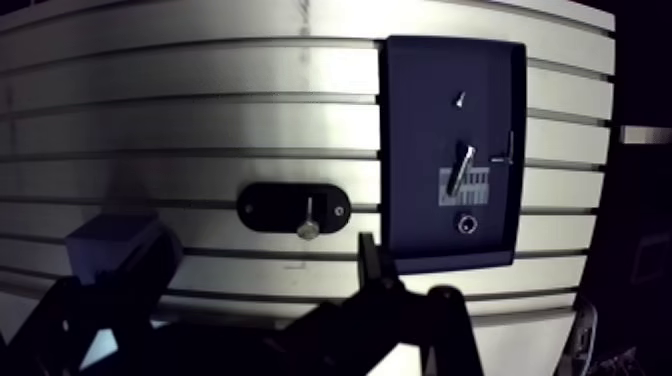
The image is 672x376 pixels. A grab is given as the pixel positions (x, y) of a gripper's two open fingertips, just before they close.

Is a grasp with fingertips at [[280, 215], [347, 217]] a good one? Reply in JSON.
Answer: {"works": true}

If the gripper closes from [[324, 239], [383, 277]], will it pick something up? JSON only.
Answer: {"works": false, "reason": "misses"}

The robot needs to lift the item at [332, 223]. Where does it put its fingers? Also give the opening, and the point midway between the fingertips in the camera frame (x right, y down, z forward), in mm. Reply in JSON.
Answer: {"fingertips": [[287, 241], [315, 179]], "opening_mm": 62, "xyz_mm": [-27, 11, 331]}

